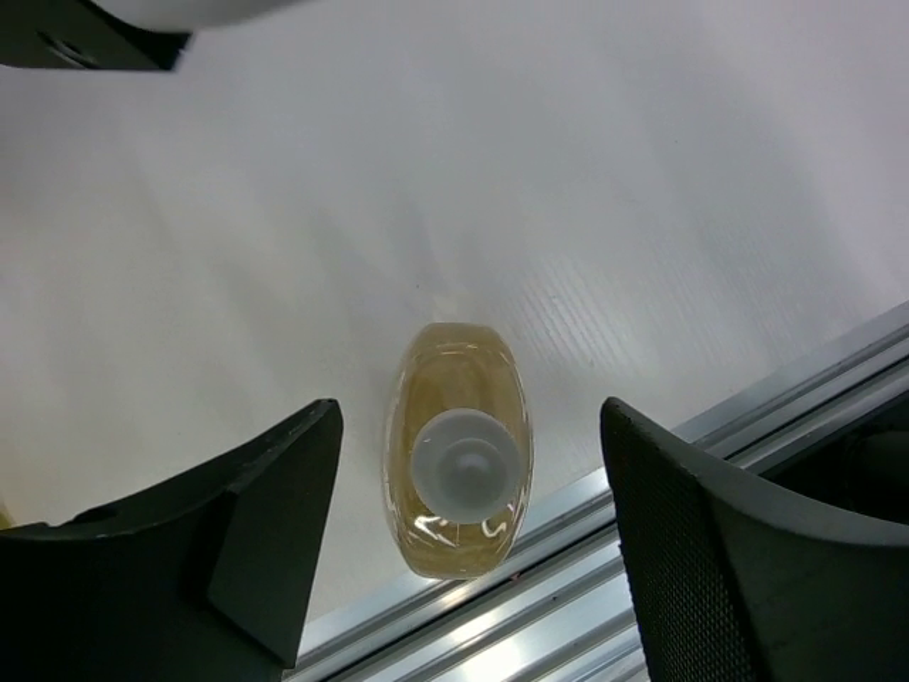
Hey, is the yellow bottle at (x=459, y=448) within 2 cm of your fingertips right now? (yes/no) yes
